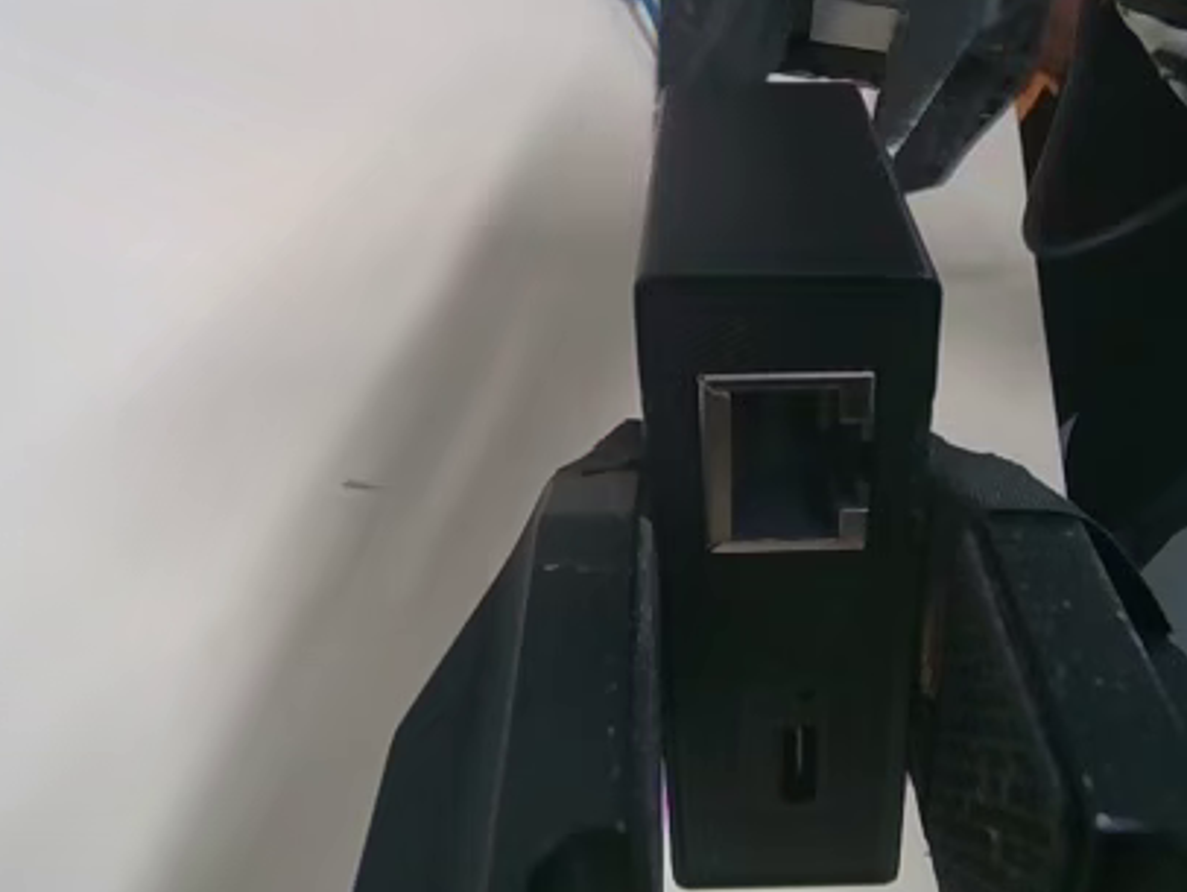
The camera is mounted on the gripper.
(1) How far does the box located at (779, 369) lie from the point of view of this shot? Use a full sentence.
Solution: Seen from the camera, the box located at (779, 369) lies at a depth of 77 millimeters.
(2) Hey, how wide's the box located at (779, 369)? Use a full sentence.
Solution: A grasp on the box located at (779, 369) requires a jaw opening of about 19 millimeters.
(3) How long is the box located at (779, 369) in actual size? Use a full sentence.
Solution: A ruler laid along the box located at (779, 369) would read about 70 millimeters.
